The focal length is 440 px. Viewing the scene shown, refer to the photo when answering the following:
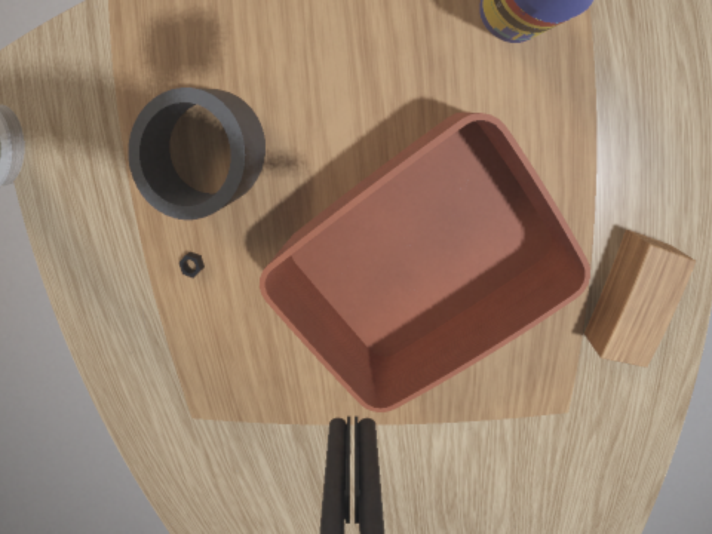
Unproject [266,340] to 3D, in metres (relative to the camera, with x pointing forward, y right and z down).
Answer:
(0.393, -0.082, 0.067)

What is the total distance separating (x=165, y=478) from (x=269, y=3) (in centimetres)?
54.7

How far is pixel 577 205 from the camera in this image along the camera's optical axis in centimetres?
32.1

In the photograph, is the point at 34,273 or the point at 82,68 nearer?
the point at 82,68

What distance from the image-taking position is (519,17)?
0.702 ft

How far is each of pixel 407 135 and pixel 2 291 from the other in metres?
1.72

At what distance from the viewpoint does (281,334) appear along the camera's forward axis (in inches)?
15.30

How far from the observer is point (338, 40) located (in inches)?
11.70

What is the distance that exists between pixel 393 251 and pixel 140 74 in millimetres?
263

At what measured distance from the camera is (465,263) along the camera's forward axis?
0.34 m

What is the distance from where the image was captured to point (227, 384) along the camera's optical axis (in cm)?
41.7

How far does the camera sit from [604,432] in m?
0.40

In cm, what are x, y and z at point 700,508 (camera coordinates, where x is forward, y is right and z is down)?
(136.3, 158.4, 110.7)

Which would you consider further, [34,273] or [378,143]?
[34,273]

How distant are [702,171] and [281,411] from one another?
0.46 metres

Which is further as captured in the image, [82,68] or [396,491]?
[396,491]

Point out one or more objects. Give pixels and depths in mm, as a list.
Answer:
- bin (427, 264): 348 mm
- block (638, 300): 298 mm
- nut (187, 267): 371 mm

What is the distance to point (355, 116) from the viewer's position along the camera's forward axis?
0.32 m
